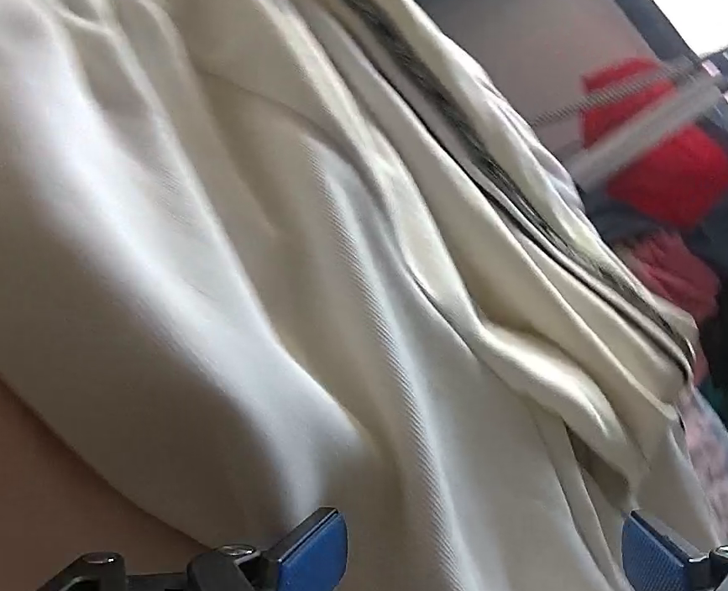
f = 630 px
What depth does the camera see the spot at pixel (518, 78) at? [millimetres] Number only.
1667
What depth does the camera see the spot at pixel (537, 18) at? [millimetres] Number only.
1600
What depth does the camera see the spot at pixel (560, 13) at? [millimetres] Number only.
1577
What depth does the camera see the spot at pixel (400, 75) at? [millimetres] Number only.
338
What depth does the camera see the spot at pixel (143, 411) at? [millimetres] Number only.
140
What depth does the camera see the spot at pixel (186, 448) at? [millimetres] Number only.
144
